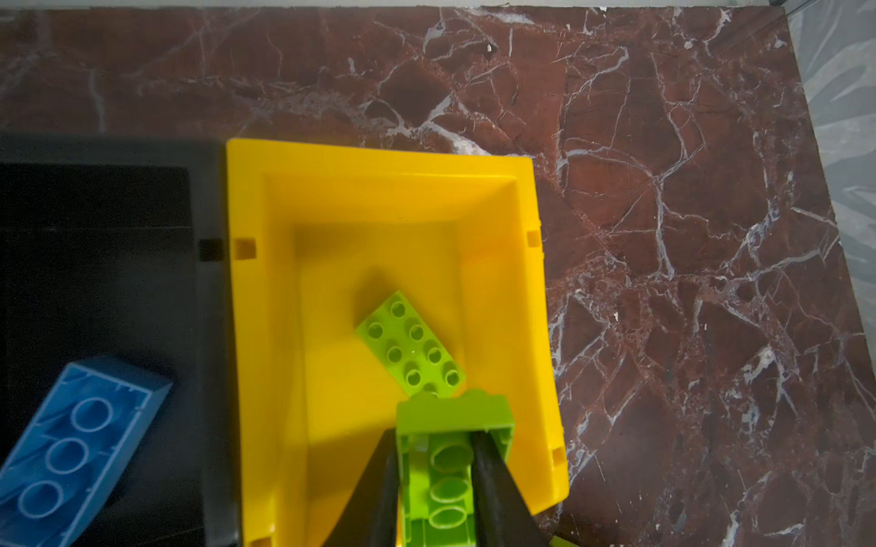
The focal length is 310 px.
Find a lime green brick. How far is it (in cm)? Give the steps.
Location: (403, 343)
Opposite edges: (388, 371), (434, 335)
Size in the image = √((434 - 388)² + (371 - 335)²) = 58 px
Real size ≈ 3.1 cm
Distance from the camera = focal length · real size / size in the image = 310 · 3.1 / 58 = 16.6 cm
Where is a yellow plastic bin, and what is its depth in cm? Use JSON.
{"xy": [351, 224], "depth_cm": 18.3}
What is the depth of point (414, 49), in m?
0.210
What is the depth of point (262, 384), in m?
0.099
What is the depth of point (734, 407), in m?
0.279
